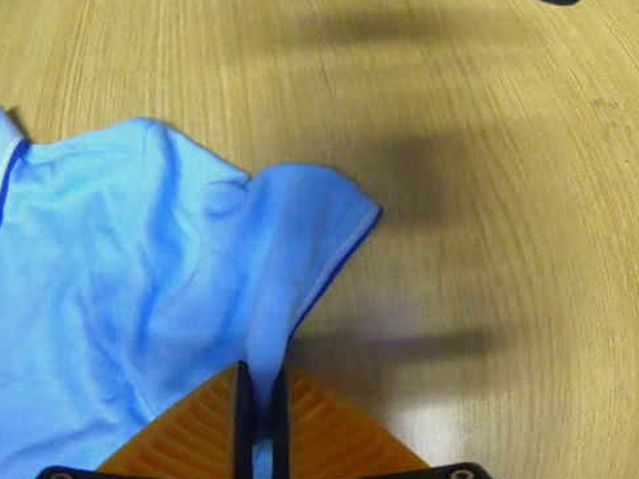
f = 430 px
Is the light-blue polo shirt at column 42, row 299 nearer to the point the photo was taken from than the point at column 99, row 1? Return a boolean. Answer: True
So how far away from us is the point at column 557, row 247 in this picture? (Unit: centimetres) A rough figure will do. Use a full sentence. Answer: The camera sees the point at column 557, row 247 at a depth of 14 cm.
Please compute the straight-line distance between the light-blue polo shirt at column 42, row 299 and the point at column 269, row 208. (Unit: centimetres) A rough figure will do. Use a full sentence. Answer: Measured in 3D, the distance from the light-blue polo shirt at column 42, row 299 to the point at column 269, row 208 is 12 cm.
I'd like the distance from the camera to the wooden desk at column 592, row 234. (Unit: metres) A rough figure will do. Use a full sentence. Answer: The distance from the camera to the wooden desk at column 592, row 234 is 0.14 m.
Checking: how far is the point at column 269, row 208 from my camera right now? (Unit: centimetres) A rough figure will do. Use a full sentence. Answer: In this image, the depth of the point at column 269, row 208 is roughly 15 cm.
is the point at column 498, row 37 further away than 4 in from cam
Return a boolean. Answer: True
